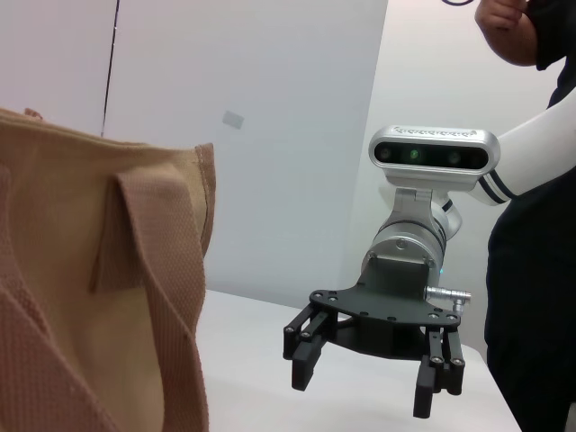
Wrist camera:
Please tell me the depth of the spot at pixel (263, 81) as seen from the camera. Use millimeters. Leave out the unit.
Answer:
823
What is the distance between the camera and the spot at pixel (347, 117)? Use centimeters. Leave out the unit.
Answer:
81.0
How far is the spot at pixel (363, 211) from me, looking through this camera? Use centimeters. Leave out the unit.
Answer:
142.5
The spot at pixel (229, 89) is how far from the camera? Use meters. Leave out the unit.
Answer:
0.832
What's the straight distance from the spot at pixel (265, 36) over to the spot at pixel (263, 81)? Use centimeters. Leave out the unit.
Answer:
6.4
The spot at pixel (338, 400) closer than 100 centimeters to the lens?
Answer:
Yes.
